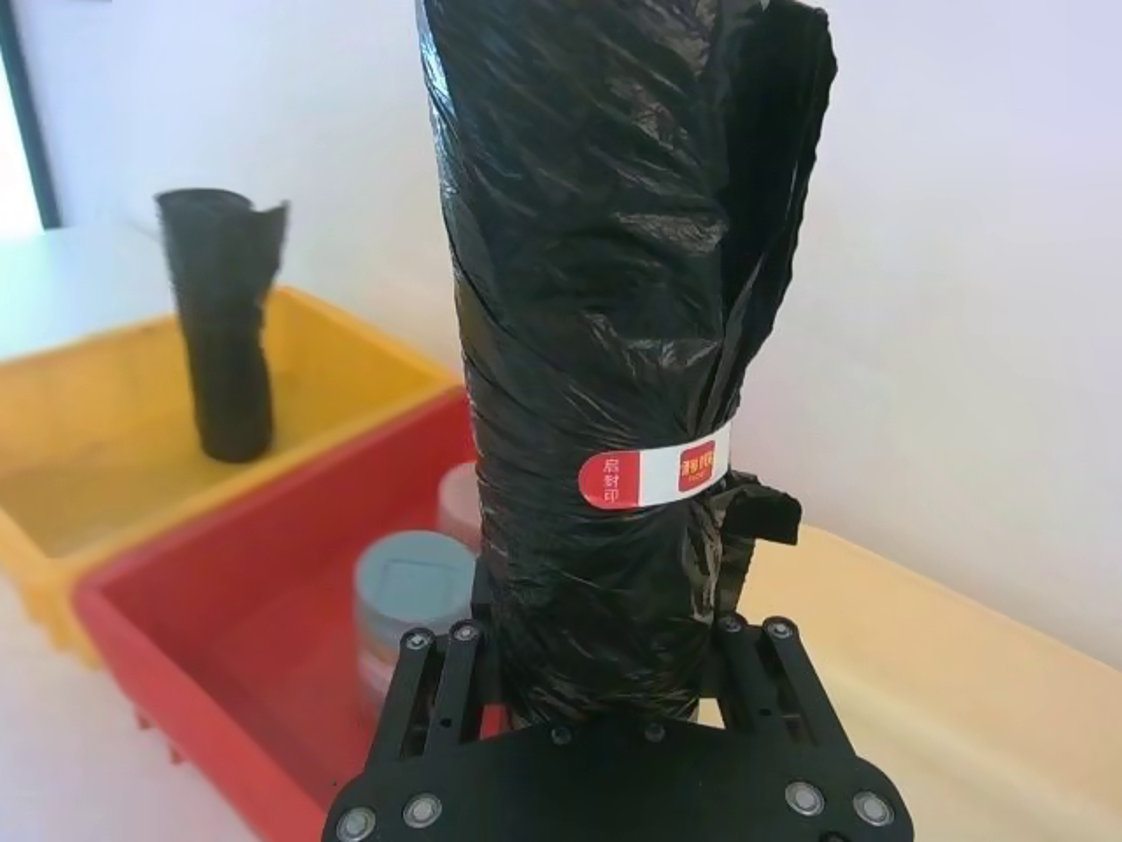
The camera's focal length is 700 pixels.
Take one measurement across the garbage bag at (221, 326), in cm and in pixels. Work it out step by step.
Actual size ≈ 16.0 cm
Edges: (221, 190), (221, 460)
Apparent size = 460 − 190 = 270 px
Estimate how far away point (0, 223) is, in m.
0.745
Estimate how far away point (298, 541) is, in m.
0.346
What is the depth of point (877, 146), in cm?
30.7
